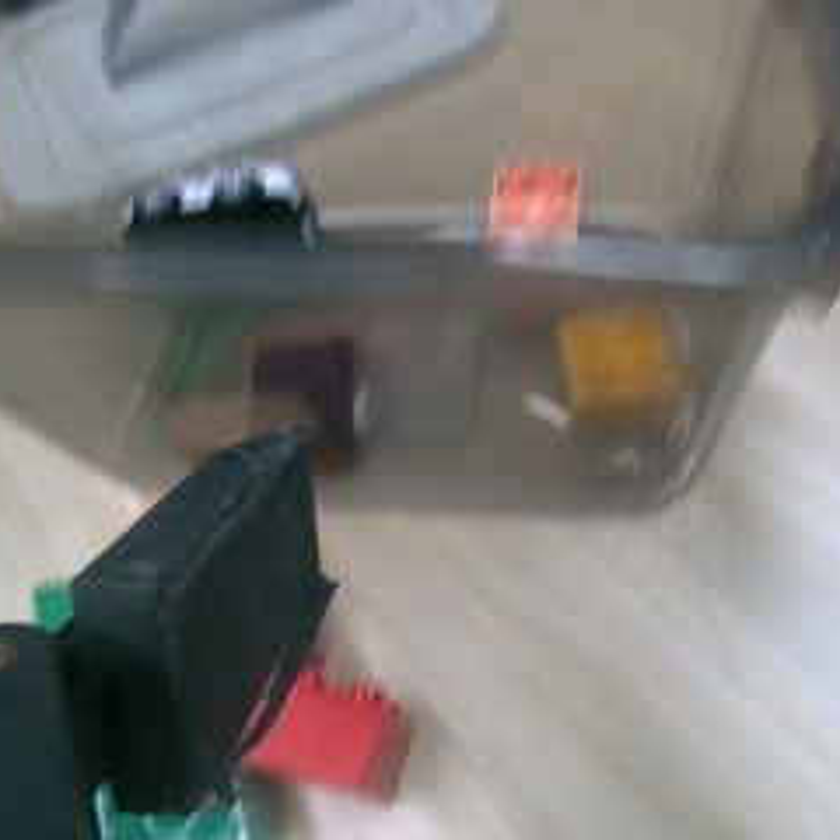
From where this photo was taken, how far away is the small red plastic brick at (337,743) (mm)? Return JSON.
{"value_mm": 173}
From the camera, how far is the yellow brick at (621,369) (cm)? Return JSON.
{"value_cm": 15.8}
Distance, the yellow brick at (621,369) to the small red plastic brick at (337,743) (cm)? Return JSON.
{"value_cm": 10.6}
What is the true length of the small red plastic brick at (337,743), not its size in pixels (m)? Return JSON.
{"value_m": 0.033}
